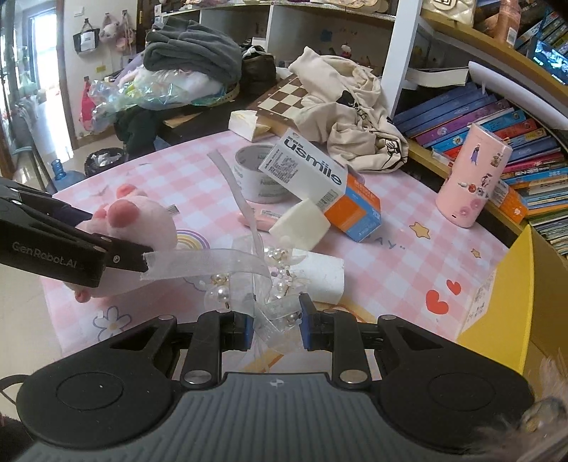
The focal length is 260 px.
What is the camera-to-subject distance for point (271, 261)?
153mm

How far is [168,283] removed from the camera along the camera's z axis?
230mm

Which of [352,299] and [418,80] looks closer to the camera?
[352,299]

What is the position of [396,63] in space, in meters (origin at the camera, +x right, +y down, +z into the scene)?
(0.224, -0.316, 0.371)

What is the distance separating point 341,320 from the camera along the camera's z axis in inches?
3.46

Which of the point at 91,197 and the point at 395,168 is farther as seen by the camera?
the point at 395,168

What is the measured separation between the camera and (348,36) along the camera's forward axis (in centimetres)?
64.2

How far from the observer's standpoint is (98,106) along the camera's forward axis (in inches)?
18.03

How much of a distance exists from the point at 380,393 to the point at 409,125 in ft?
1.927

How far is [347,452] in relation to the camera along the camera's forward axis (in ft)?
0.112

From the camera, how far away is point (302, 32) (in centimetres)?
65.3

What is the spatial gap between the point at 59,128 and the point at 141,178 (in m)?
2.227

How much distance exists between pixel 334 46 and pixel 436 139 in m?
0.502

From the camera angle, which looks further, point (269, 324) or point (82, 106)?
point (82, 106)

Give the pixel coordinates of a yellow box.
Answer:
(503, 309)

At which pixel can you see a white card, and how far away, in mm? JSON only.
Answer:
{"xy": [323, 277], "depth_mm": 226}

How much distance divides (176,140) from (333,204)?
0.335 meters

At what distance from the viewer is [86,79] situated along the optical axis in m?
1.509

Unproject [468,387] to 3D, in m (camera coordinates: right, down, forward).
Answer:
(0.046, 0.035, 0.042)
